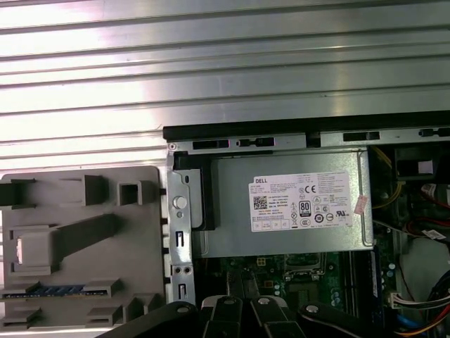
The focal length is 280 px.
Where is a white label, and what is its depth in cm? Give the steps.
Location: (297, 201)
Edge pixels: (249, 204), (349, 198)
Apparent size = sqrt((349 - 249)^2 + (204 - 198)^2) = 100 px
True size ≈ 7.7 cm
Depth = focal length * true size / apparent size = 280 * 7.7 / 100 = 21.6 cm
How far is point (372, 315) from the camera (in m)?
0.34
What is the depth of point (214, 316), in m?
0.10
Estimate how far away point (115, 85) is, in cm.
38.5
